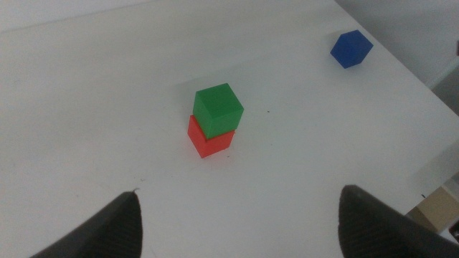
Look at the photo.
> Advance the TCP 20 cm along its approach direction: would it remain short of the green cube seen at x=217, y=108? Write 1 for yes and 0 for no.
1
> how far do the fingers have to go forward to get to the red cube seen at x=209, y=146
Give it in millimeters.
329 mm
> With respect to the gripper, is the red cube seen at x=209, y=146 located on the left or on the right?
left
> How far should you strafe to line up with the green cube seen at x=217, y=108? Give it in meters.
left by 0.019 m
